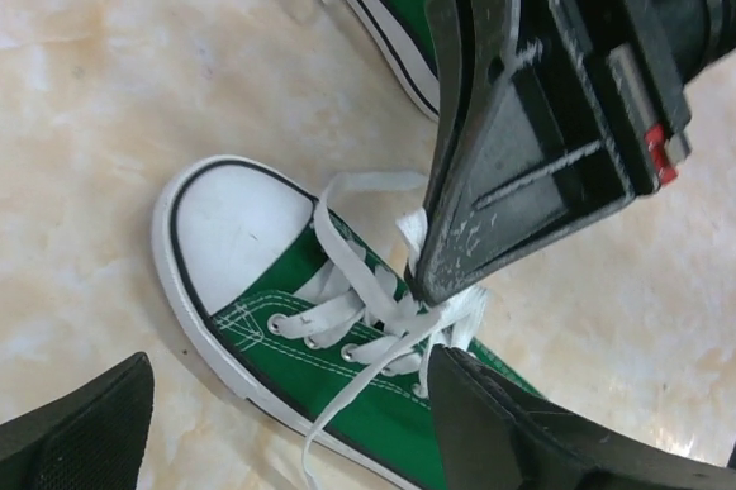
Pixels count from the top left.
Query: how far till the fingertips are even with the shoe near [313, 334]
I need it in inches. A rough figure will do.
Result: 2 in
